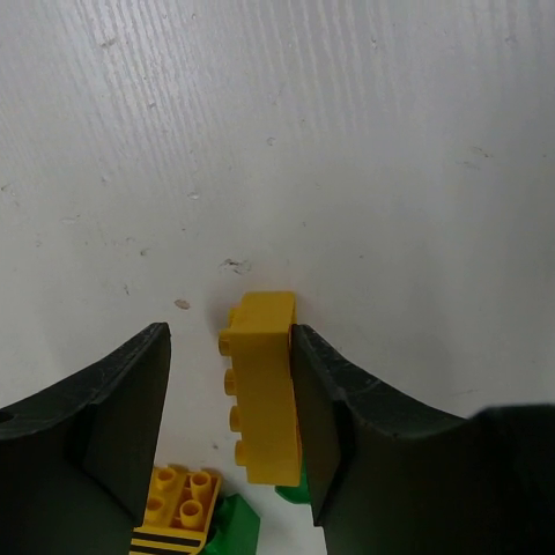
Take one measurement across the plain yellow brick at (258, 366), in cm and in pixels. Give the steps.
Physical size ~ 6.9 cm
Opposite edges: (256, 293), (263, 484)
Size in pixels = sqrt((263 - 256)**2 + (484 - 293)**2) = 191 px
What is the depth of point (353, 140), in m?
0.143
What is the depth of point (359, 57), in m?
0.134
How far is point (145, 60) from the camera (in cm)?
14.4
